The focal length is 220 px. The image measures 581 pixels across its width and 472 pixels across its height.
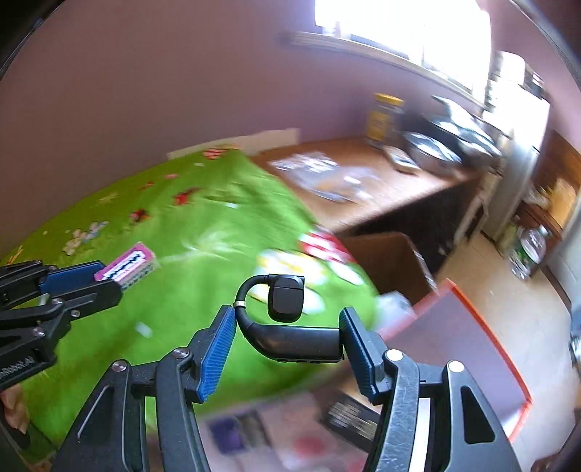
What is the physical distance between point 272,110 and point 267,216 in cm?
32.9

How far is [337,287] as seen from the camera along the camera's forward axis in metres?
0.168

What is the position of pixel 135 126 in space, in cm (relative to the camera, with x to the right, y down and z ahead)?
(-28.0, -23.1, 29.7)

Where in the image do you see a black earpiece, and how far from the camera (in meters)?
[296, 344], 0.097 meters

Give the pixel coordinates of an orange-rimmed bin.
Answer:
(508, 363)

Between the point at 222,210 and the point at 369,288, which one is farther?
the point at 222,210

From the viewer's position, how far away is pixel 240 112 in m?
0.391

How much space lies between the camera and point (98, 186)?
320 millimetres

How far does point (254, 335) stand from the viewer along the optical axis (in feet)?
0.332

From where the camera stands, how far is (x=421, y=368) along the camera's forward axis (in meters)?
0.064

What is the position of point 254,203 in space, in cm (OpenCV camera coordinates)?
(-3.6, -5.3, 24.9)

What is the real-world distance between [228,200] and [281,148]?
293 mm

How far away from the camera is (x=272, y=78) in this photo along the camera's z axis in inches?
14.40

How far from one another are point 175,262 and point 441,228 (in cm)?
79.7

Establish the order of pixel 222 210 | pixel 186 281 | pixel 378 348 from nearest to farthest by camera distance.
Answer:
1. pixel 378 348
2. pixel 186 281
3. pixel 222 210

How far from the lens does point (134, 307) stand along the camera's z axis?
0.155 m

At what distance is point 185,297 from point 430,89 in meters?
1.000

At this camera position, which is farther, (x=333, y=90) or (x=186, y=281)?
(x=333, y=90)

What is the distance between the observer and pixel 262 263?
191 mm
